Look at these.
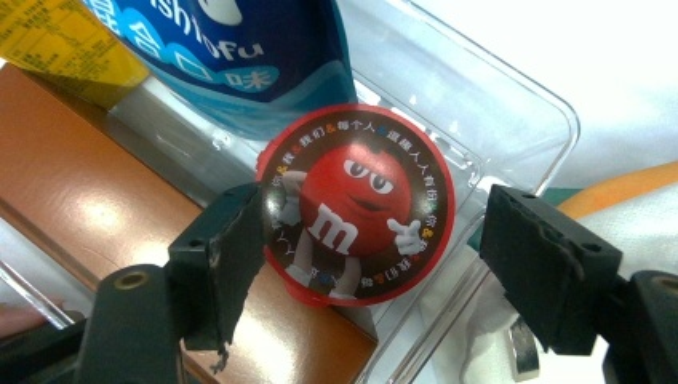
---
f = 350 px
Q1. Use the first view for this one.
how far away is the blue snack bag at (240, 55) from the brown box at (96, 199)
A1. 9.3 cm.

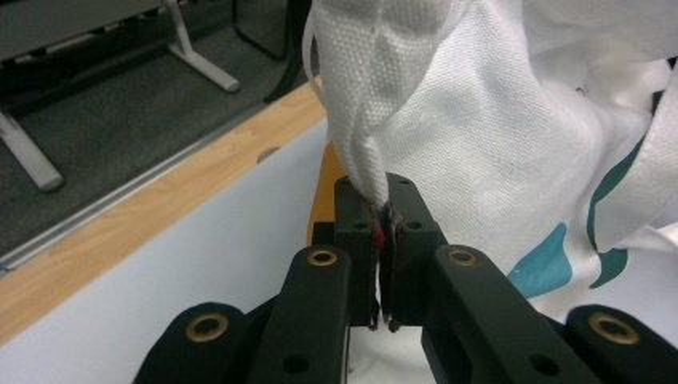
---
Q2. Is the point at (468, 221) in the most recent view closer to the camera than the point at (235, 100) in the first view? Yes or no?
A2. No.

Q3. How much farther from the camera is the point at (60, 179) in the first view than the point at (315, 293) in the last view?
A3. 6.8 cm.

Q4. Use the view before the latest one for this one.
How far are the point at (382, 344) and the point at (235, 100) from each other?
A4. 14.0 cm.

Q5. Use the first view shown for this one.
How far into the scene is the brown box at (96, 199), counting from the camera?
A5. 13.0 cm.

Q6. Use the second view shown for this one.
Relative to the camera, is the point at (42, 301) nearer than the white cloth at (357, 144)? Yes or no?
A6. No.

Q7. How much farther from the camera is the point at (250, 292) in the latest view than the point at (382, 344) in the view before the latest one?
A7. 12.2 cm.

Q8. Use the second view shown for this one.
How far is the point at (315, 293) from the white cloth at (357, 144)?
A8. 4.5 cm.

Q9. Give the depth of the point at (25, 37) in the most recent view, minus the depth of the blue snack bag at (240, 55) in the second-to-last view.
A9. 121.9 cm.

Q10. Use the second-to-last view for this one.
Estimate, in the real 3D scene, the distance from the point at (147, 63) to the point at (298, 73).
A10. 5.3 cm.

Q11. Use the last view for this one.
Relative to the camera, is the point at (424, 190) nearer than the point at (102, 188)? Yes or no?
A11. Yes.

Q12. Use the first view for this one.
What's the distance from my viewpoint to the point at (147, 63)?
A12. 11.0 cm.

